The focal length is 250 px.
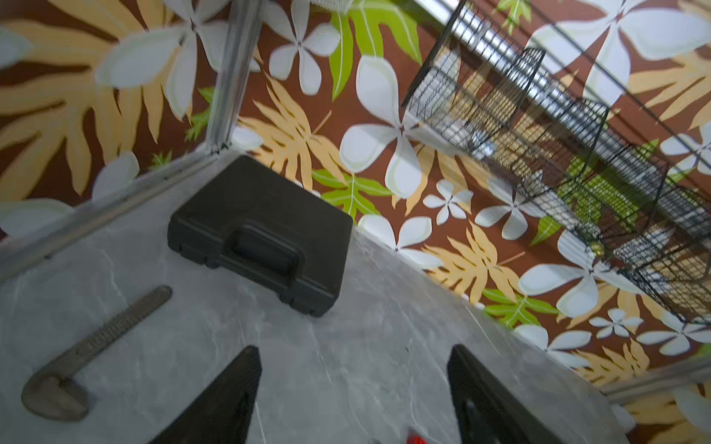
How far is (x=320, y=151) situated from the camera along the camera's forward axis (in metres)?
0.537

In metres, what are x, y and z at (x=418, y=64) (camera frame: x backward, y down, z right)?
(-0.420, -0.245, 0.109)

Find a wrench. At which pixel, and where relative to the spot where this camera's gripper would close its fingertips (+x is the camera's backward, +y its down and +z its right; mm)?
(97,346), offset (-137, 61, -239)

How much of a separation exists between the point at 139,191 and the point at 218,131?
0.191 meters

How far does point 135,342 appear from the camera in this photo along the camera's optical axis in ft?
0.833

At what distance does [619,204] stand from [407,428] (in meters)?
0.517

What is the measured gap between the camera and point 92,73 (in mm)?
267

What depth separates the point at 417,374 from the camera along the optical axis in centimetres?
40.6

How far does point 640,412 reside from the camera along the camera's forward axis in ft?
2.132

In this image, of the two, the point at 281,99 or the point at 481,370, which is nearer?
the point at 481,370

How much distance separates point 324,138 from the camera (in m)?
0.520

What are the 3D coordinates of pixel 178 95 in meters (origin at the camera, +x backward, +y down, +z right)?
(-0.398, -0.185, -0.279)

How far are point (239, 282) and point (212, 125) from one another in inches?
13.40

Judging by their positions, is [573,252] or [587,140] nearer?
[587,140]

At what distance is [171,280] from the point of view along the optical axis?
308mm

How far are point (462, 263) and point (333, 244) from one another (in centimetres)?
36.5

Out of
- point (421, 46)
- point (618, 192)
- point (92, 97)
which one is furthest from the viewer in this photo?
point (618, 192)

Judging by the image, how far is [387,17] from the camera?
39.6 centimetres
